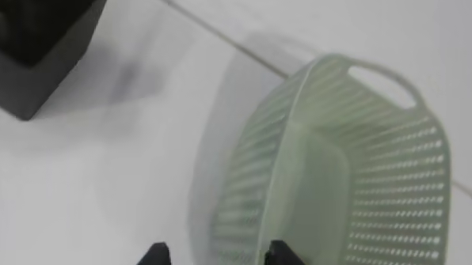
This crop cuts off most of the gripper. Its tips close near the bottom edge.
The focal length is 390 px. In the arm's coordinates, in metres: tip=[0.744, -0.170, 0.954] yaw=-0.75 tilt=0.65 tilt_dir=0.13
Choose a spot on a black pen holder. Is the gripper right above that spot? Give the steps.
Black pen holder: at (18, 85)
Where the gripper would land: (107, 221)
Offset right in the image ~ -0.055 m
Offset up in the image ~ 0.071 m
Image right, in the arm's axes = (cos(yaw), sin(yaw)) = (cos(-0.75), sin(-0.75)) = (0.732, -0.682)
Image up, in the arm's axes = (-sin(yaw), cos(yaw)) = (0.682, 0.732)
Move = offset right * image right + offset up * image up = -0.055 * (0.732, -0.682) + 0.071 * (0.682, 0.732) = (0.008, 0.089) m
Goal = tip + move = (0.744, -0.170) + (0.008, 0.089) = (0.752, -0.081) m
Length of the move = sqrt(0.008**2 + 0.089**2) = 0.089 m
Lined up (within 0.02 m)? 0.089 >= 0.02, so no
